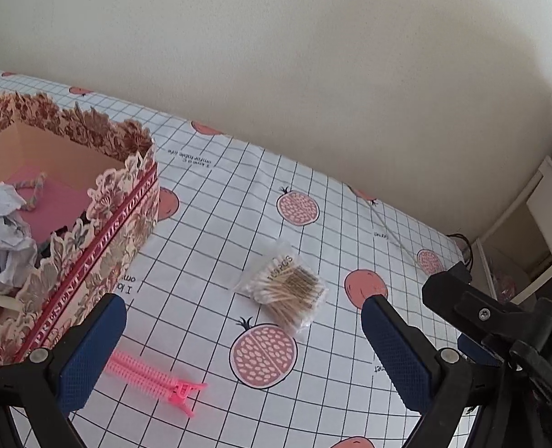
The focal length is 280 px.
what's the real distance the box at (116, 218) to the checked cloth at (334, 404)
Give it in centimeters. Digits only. 25.9
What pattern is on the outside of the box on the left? A floral pattern
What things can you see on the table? A flowery box, a pink zip and a small clear packet
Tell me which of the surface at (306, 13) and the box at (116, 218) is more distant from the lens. surface at (306, 13)
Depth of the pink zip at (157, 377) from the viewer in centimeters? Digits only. 17.7
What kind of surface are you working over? A table with a white grid-patterned covering
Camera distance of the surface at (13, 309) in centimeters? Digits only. 8.6
